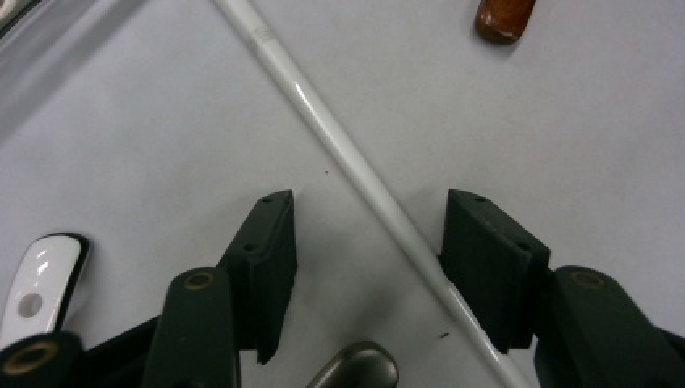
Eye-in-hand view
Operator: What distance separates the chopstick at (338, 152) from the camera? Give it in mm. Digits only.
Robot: 111
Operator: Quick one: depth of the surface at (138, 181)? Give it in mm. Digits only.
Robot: 109
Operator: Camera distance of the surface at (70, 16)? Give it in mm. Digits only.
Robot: 113
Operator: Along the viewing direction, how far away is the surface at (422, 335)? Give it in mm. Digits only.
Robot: 106
